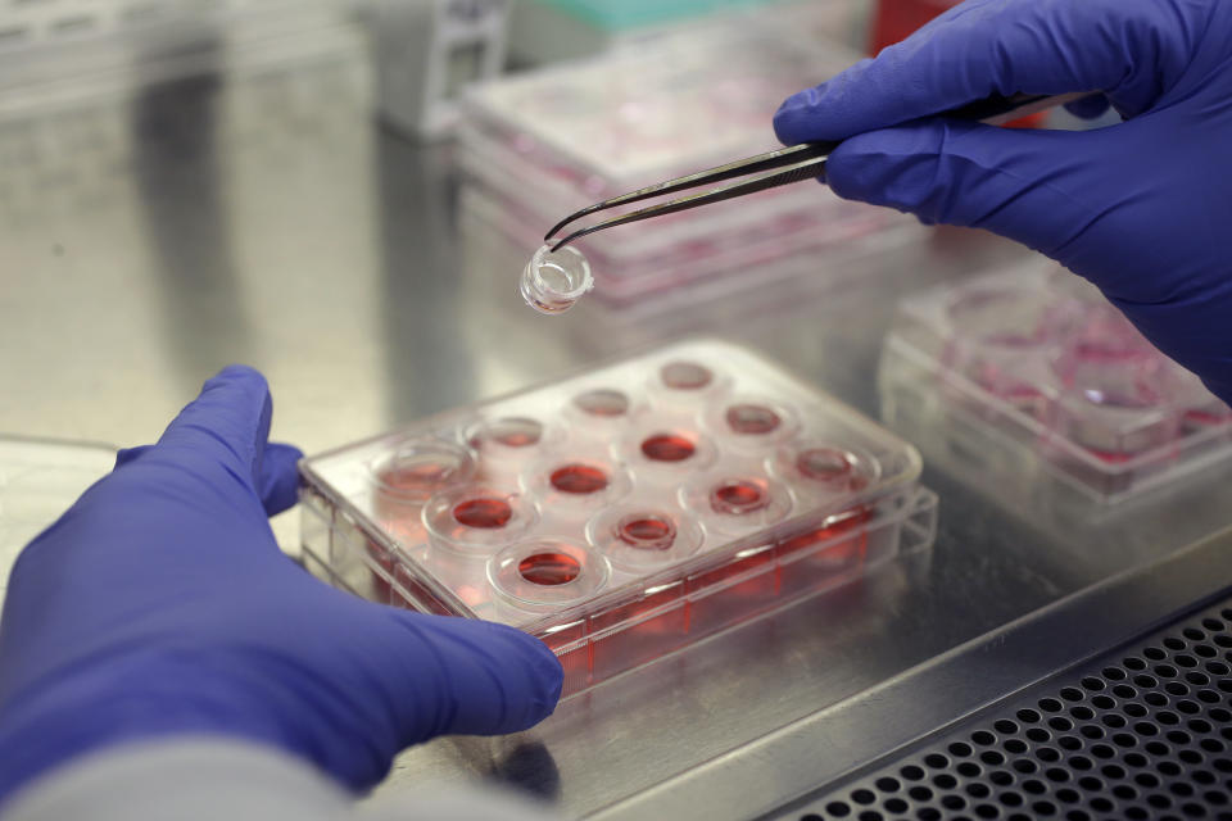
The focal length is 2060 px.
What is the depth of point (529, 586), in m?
0.45
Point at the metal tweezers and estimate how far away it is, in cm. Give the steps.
Position in the image: (778, 166)
Edges: (547, 235), (1090, 93)
Size in the image = √((1090 - 547)² + (235 - 93)²) = 561 px
True size ≈ 12.7 cm
Depth = focal length · true size / size in the image = 2060 · 12.7 / 561 = 46.6 cm
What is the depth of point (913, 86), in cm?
46.1
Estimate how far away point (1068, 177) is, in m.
0.47
